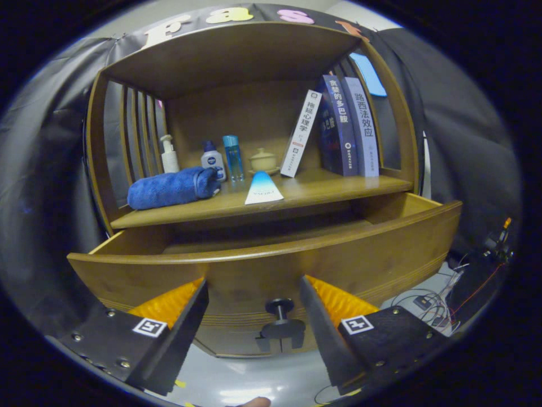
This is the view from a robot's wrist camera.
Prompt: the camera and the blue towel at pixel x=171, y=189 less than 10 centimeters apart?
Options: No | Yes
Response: No

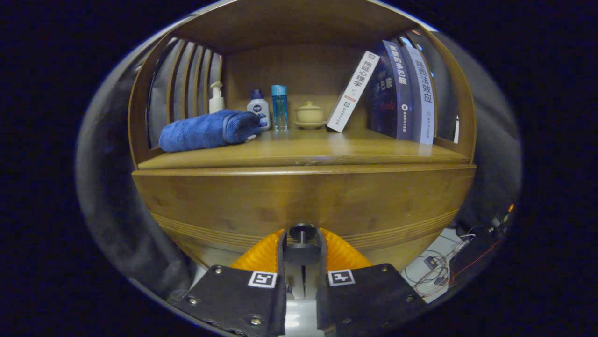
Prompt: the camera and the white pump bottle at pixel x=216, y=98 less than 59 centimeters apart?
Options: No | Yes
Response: Yes

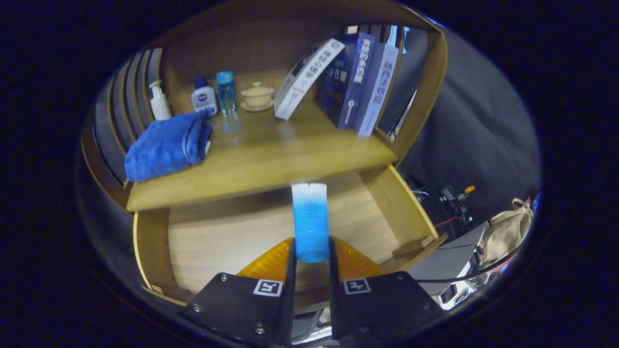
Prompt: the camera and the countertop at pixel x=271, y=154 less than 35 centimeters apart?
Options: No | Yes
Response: Yes

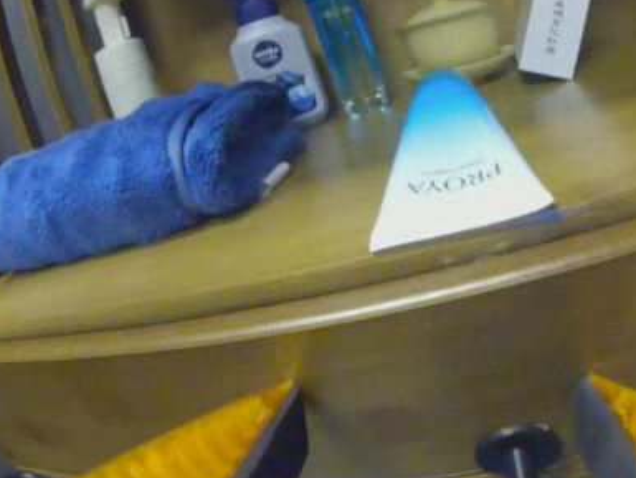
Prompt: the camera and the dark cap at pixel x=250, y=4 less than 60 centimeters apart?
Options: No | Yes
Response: Yes

